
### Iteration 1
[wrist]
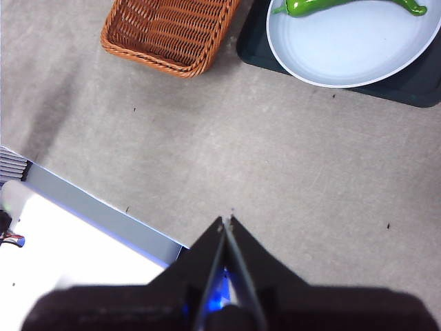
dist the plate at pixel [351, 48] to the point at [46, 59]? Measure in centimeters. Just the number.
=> 54
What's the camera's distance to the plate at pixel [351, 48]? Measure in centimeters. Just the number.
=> 39
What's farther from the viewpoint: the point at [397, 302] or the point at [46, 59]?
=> point at [46, 59]

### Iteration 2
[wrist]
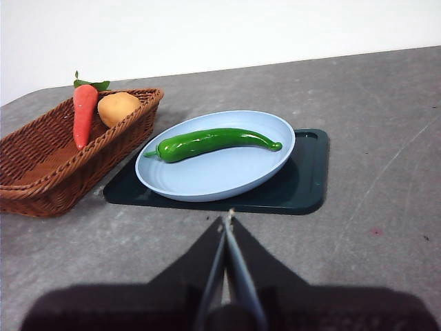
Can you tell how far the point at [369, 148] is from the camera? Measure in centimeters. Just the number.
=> 38
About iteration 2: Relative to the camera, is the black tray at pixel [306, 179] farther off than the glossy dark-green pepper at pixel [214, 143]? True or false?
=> false
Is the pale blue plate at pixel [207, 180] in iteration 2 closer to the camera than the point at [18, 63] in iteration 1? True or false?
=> true
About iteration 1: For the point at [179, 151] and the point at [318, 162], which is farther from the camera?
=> point at [179, 151]
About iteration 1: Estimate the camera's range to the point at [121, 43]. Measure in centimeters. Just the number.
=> 48
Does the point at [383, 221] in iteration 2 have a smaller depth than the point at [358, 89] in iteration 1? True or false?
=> true
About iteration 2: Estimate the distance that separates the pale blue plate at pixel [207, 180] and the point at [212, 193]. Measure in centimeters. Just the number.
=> 6
